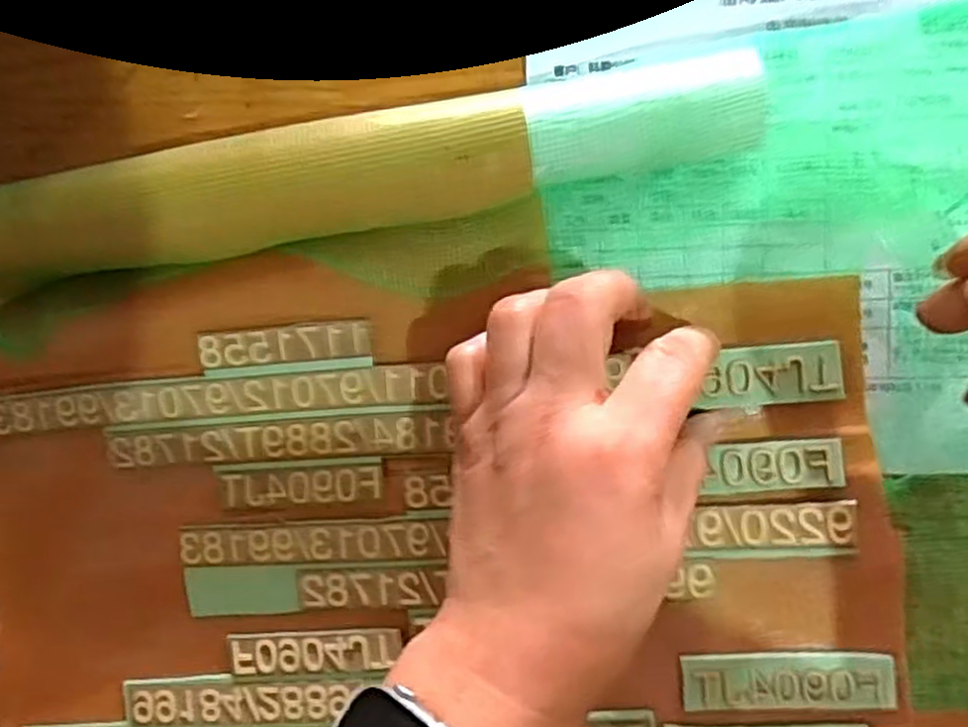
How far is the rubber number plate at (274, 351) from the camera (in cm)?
28.5
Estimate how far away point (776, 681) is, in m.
0.27
